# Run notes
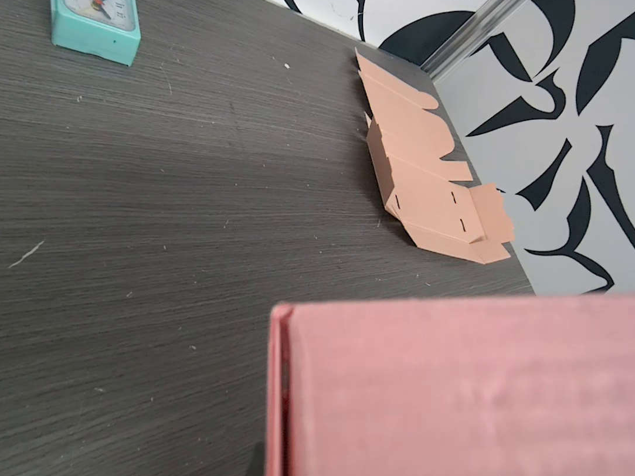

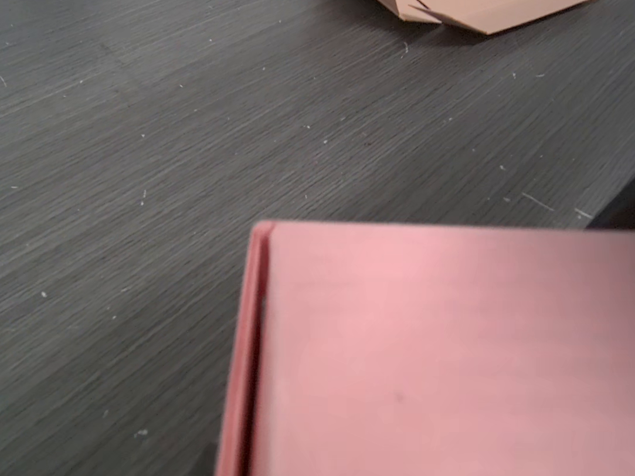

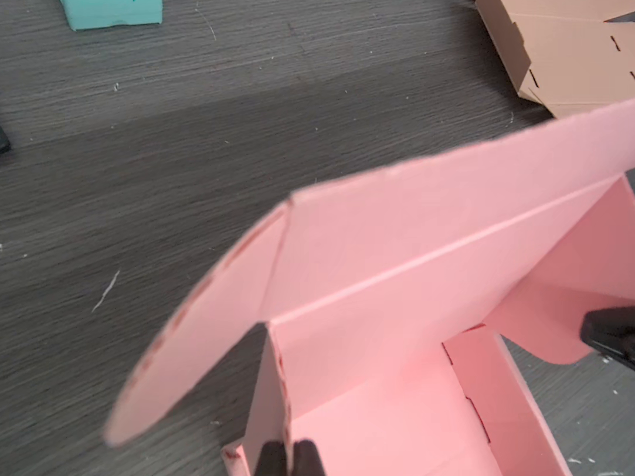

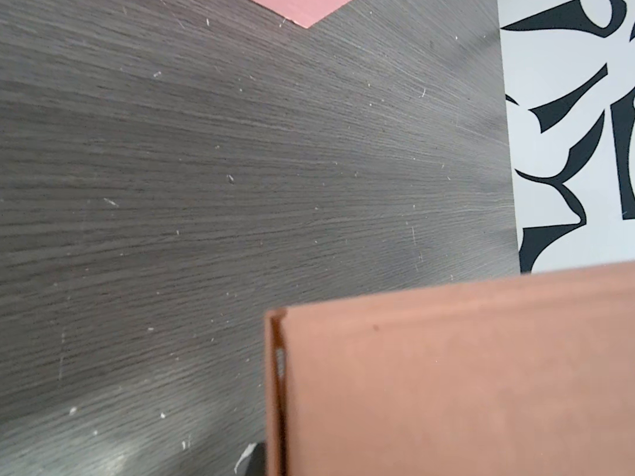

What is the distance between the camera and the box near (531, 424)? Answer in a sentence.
The box near (531, 424) sits about 5.8 centimetres away.
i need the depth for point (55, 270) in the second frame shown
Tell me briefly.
Maybe 16.0 centimetres.
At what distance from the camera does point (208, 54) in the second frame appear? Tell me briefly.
25.5 centimetres or so.
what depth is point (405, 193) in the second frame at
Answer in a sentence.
That's 20.5 centimetres.
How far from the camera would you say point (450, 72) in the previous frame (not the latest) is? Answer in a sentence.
I'd say 35.1 centimetres.
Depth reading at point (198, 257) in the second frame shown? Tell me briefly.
Estimated at 17.1 centimetres.
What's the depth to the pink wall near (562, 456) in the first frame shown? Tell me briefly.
About 5.3 centimetres from the camera.
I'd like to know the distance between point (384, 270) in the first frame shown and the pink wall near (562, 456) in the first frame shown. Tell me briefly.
Roughly 38.1 centimetres in a straight line.
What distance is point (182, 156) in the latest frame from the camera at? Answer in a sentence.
I'd estimate 17.2 centimetres.
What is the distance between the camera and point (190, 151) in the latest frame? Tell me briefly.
Roughly 17.5 centimetres.
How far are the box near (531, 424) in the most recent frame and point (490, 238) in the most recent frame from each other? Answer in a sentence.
I get 51.3 centimetres.
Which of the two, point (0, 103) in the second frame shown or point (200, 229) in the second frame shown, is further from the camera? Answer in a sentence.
Point (0, 103) in the second frame shown is deeper.
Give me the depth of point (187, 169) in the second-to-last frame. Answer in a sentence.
Point (187, 169) in the second-to-last frame sits about 23.8 centimetres away.
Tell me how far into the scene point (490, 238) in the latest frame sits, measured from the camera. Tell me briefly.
53.3 centimetres.
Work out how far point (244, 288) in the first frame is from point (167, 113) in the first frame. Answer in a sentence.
I'd say 15.7 centimetres.
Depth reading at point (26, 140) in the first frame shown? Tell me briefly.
24.4 centimetres, roughly.
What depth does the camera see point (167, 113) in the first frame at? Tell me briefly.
33.0 centimetres, roughly.
